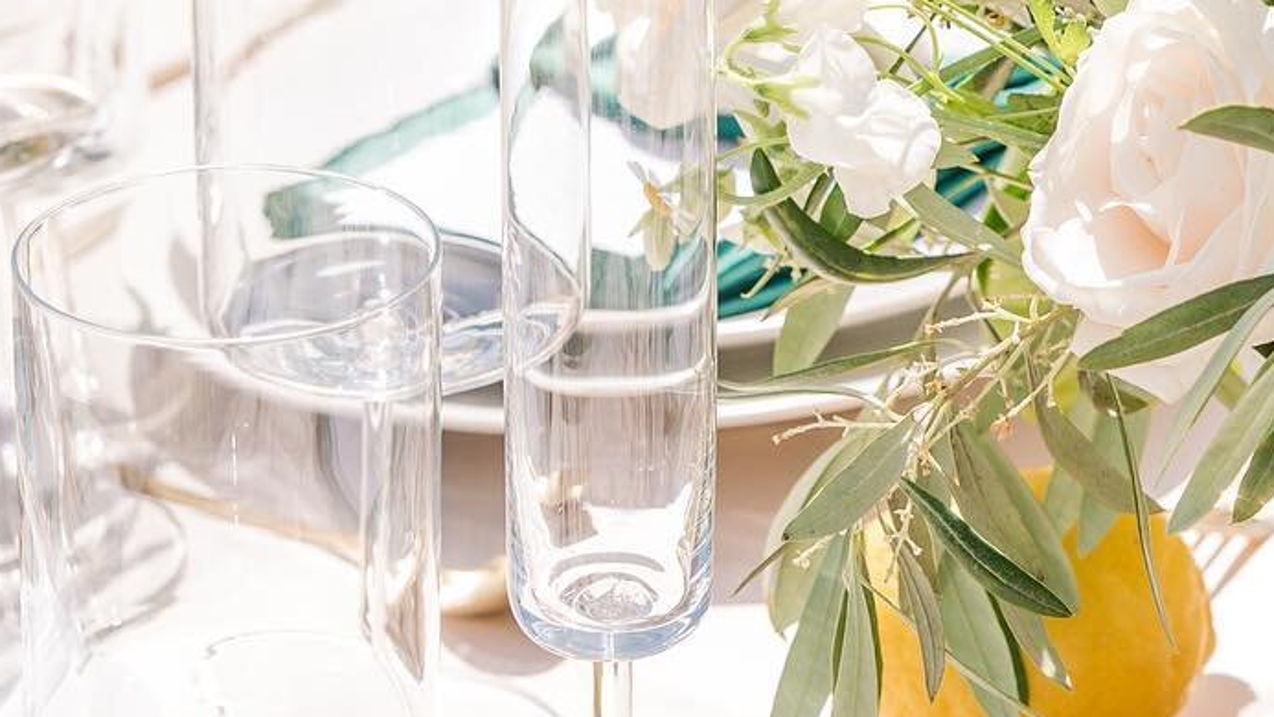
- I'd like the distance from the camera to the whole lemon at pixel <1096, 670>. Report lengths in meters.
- 1.136 meters
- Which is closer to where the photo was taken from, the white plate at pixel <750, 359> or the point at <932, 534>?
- The point at <932, 534>
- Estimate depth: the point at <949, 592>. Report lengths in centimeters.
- 105.1 centimeters
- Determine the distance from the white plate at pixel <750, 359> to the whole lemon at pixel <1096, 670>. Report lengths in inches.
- 6.2 inches
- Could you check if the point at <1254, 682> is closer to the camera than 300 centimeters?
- Yes
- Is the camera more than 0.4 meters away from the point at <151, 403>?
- Yes
